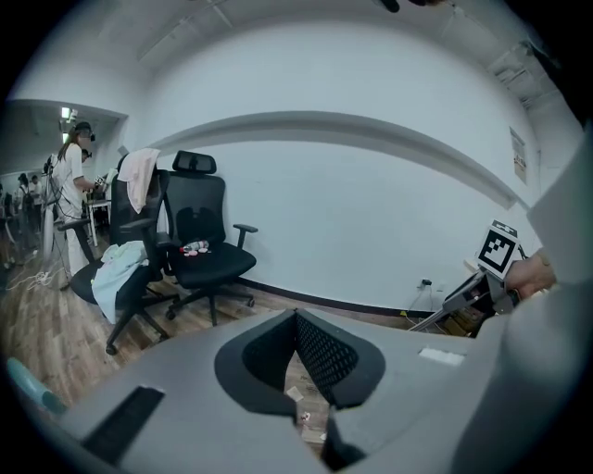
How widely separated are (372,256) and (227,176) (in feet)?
4.53

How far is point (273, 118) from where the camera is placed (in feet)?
2.77

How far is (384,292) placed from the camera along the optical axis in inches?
41.32

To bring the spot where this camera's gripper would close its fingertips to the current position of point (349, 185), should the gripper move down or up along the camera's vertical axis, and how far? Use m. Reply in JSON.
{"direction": "up", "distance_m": 0.425}

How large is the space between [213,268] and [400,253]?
1315mm

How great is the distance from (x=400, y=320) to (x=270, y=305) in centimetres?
120.5

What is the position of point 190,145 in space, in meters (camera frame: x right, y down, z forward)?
(-1.111, -0.975, 1.107)

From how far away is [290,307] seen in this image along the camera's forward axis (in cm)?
111.8

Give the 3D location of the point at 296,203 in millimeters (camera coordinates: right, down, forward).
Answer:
(-2, -263, 1030)

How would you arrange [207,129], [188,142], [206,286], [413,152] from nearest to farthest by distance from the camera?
[206,286]
[413,152]
[207,129]
[188,142]

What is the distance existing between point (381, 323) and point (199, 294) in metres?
1.49

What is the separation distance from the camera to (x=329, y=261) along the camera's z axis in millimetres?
1085

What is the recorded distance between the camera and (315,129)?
34.20 inches

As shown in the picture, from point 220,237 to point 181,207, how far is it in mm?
402

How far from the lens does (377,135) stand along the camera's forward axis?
79.0 cm

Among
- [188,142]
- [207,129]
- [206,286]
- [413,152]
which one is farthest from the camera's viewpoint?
[188,142]

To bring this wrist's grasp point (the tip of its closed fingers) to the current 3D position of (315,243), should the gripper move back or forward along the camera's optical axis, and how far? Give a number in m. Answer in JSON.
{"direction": "forward", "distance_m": 0.962}

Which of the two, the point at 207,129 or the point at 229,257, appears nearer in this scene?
the point at 229,257

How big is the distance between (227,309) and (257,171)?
3.677ft

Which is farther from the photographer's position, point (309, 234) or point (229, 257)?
point (309, 234)

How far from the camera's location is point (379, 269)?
101.4 centimetres

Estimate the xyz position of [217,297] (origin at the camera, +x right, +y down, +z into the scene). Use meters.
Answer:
(-0.682, 0.515, 1.067)

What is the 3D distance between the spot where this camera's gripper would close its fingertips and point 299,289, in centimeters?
116.6

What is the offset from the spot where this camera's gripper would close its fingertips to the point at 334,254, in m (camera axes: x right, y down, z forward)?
(0.292, 0.070, 0.950)

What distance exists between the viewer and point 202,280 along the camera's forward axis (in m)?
0.64

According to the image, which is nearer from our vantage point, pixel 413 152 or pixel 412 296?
pixel 413 152

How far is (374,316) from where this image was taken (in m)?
1.08
